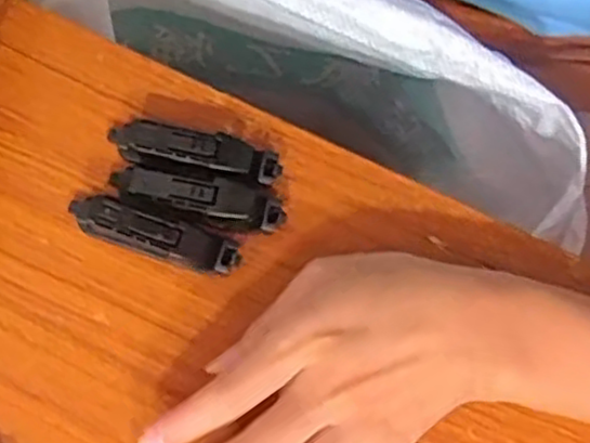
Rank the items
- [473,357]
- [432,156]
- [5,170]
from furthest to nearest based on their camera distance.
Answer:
1. [432,156]
2. [5,170]
3. [473,357]

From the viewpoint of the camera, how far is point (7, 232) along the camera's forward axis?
12.66 inches

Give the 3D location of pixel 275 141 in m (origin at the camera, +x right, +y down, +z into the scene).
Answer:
(-0.009, -0.036, 0.340)

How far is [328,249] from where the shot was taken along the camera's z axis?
1.101 feet

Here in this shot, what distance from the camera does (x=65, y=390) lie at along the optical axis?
31.0 centimetres

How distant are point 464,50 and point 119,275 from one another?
0.674 feet

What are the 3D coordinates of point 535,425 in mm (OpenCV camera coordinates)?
(96, 83, 325)

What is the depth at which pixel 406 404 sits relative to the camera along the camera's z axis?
28.7cm

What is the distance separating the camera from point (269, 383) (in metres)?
0.28

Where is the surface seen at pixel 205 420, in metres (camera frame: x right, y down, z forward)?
(-0.034, 0.074, 0.279)

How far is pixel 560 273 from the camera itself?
342 millimetres

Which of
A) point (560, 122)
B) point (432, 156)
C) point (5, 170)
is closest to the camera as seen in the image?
point (5, 170)

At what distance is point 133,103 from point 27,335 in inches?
4.46

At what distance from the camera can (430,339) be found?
29.0cm

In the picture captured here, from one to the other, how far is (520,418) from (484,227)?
80 millimetres

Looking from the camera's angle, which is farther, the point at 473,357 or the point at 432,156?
the point at 432,156

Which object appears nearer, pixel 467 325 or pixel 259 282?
pixel 467 325

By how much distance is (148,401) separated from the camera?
0.31m

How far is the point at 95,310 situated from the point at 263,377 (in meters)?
0.09

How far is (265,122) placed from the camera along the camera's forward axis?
342 millimetres

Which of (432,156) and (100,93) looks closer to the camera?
(100,93)

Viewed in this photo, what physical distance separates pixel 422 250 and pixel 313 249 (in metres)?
0.05

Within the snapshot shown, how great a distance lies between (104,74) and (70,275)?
93 millimetres
